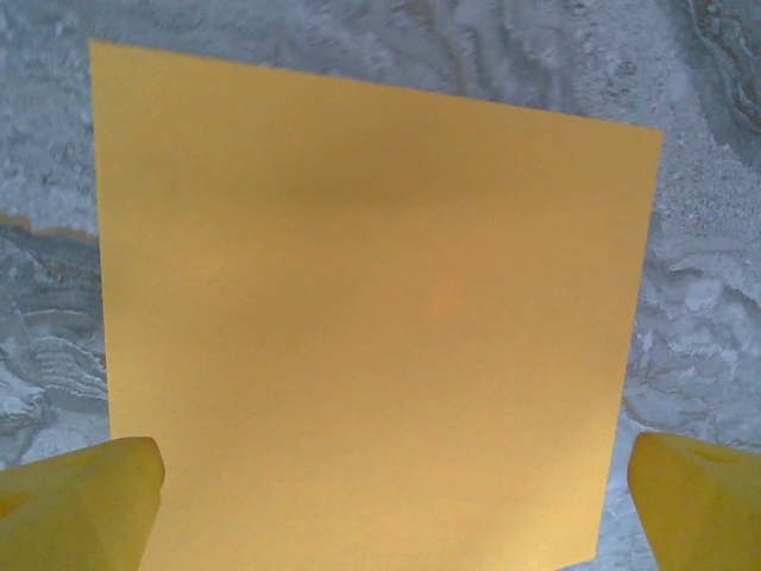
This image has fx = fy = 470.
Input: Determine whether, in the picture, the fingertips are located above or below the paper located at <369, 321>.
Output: Below.
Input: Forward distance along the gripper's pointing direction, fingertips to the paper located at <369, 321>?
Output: Approximately 2.6 inches.
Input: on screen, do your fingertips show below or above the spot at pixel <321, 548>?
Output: Above.
